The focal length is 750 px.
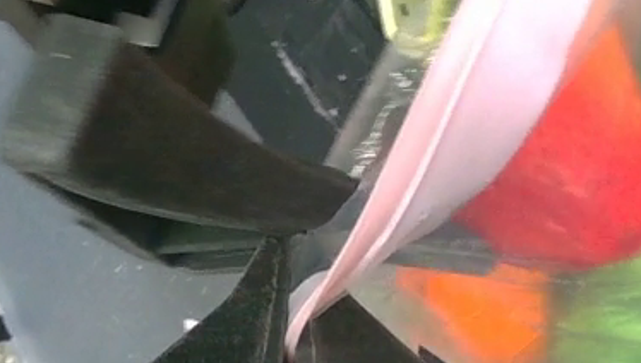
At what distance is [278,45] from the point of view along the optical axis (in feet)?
1.72

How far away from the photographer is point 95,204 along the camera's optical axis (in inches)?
4.94

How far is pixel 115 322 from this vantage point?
0.65 meters

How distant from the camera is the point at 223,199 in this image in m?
0.13

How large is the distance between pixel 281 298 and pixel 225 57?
0.324 ft

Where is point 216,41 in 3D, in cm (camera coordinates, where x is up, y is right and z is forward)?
(3.4, -2.5, 17.8)

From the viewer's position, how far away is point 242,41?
543 millimetres

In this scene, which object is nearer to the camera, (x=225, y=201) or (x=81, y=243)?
(x=225, y=201)

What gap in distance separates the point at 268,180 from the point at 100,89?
45 mm

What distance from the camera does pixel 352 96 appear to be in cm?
49.0

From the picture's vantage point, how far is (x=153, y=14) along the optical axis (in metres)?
0.15

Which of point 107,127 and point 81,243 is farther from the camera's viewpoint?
point 81,243

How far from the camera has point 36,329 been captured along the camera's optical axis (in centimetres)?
72.1

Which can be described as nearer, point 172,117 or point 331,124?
point 172,117

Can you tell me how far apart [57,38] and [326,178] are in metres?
0.06

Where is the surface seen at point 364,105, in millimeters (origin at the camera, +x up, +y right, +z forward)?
(50, 28, 479)

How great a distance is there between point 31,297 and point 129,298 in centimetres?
14.7
